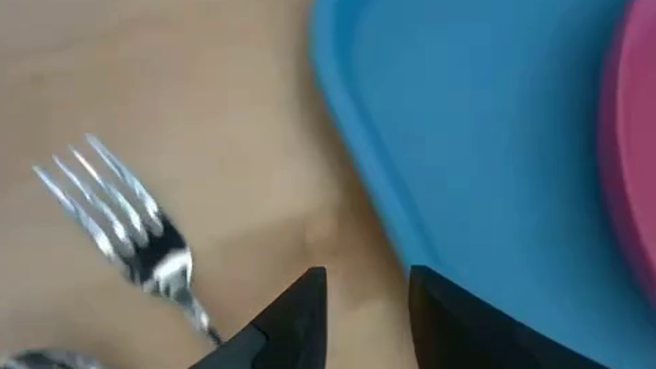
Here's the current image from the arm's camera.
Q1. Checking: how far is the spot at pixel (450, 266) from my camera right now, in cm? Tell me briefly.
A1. 19.4 centimeters, roughly.

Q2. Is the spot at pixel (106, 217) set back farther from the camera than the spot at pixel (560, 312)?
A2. No.

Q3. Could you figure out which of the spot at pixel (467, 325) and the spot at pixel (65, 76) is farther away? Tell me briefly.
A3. The spot at pixel (65, 76) is farther.

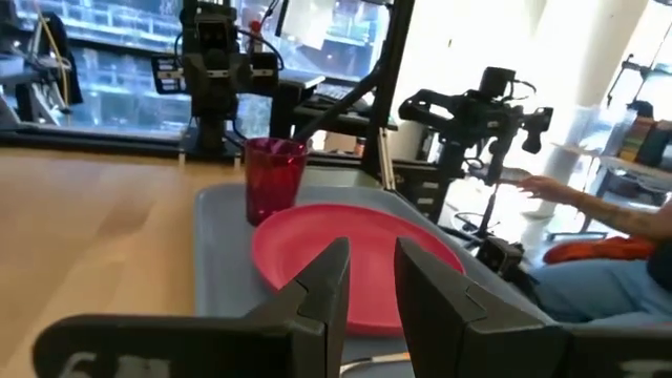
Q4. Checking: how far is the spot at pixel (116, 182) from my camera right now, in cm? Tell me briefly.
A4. 51.9 centimeters, roughly.

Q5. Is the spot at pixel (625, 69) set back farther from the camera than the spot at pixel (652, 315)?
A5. Yes.

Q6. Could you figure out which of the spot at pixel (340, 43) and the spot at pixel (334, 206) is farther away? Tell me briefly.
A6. The spot at pixel (340, 43) is farther.

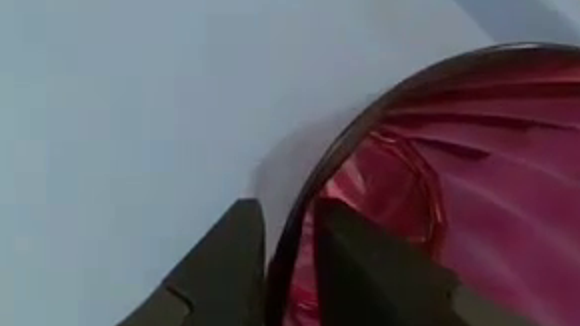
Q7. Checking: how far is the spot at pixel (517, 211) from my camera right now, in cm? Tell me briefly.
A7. 11.9 centimeters, roughly.

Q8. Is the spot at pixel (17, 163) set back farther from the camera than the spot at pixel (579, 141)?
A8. Yes.

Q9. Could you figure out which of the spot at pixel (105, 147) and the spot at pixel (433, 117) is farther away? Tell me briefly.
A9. The spot at pixel (105, 147) is farther.

